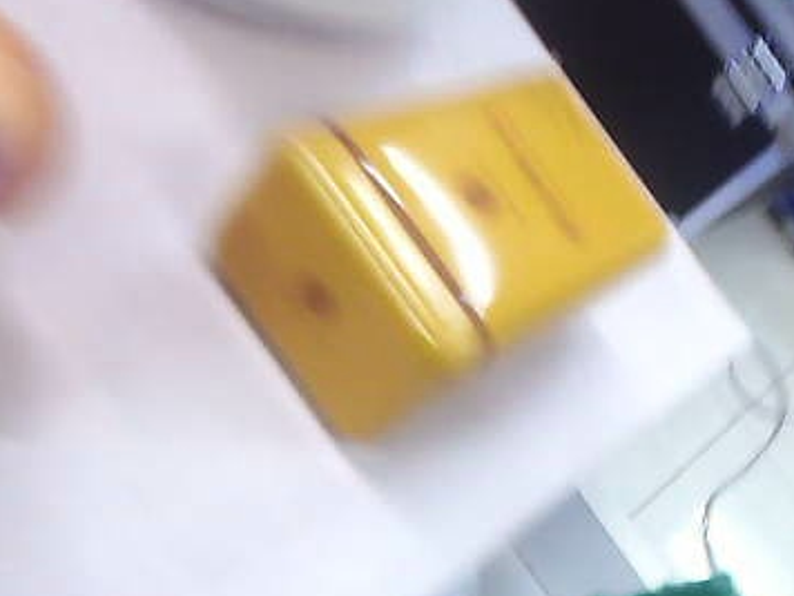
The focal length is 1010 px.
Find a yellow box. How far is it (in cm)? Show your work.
Pixel: (400, 242)
Edge pixels: (357, 118), (507, 345)
Span in the image = √((507 − 357)² + (345 − 118)²) = 272 px
Actual span ≈ 7.8 cm
Depth = focal length × actual span ÷ span in the image = 1010 × 7.8 ÷ 272 = 29.0 cm
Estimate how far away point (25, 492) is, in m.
0.247
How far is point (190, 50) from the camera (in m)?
0.346
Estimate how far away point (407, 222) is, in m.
0.282
